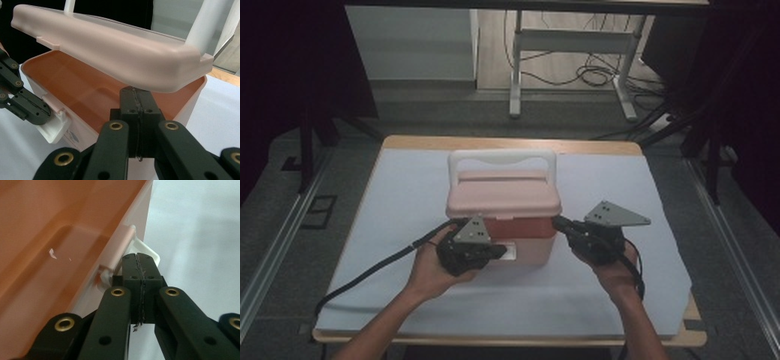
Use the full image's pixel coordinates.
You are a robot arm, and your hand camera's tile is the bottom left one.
- Can you tell how far the spot at x=53, y=258 is from the camera, in mm? Use a full sentence.
- The camera sees the spot at x=53, y=258 at a depth of 247 mm.
- Estimate the distance from the camera to the white latch at pixel x=148, y=250. [mm] Use a full sentence.
- The white latch at pixel x=148, y=250 sits 105 mm from the camera.
- What is the direct line distance between the white latch at pixel x=148, y=250 and the spot at x=189, y=346, in mm? Reply in plain English.
- Straight-line distance, the white latch at pixel x=148, y=250 to the spot at x=189, y=346: 67 mm.
- What's the distance from my viewpoint to the spot at x=233, y=248, in mm? Use a full sentence.
- From the viewpoint of this photo, the spot at x=233, y=248 is 246 mm away.
